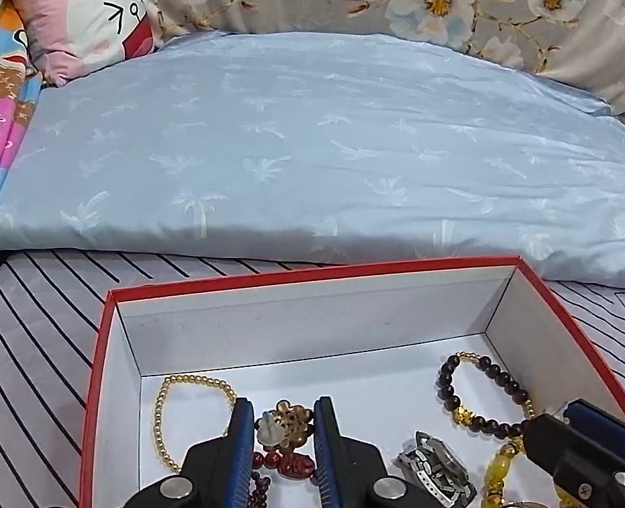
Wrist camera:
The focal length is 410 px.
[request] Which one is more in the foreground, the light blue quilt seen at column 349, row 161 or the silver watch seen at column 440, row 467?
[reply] silver watch
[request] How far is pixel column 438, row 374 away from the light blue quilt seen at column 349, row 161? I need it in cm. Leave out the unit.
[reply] 21.6
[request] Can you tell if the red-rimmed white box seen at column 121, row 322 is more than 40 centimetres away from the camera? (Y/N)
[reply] N
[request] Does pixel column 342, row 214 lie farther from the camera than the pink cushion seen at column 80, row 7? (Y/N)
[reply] N
